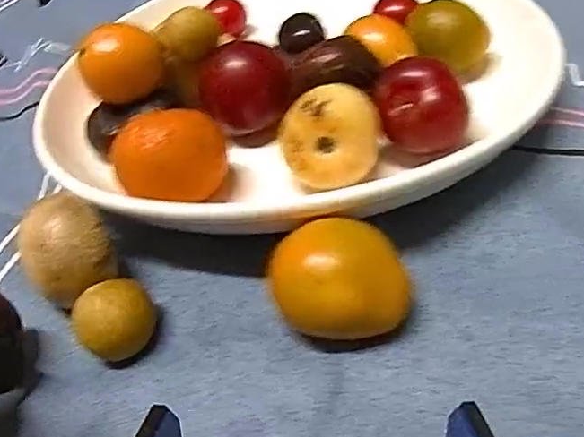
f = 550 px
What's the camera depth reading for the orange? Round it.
About 15 centimeters
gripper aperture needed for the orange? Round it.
About 4 centimeters
